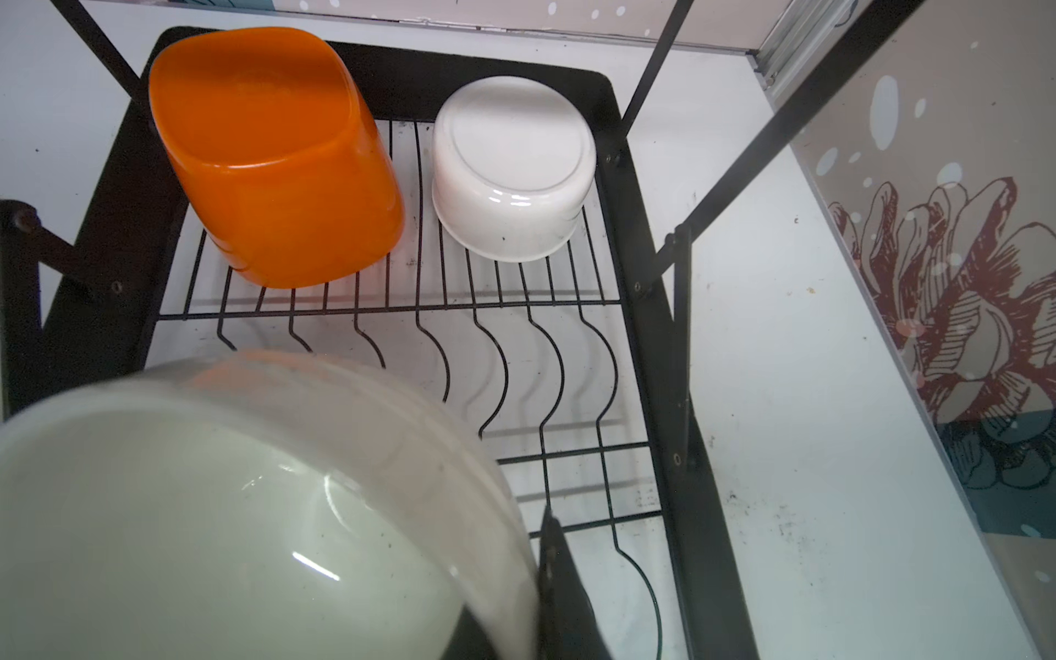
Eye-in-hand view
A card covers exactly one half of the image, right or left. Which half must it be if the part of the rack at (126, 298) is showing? right
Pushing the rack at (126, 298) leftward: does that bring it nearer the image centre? no
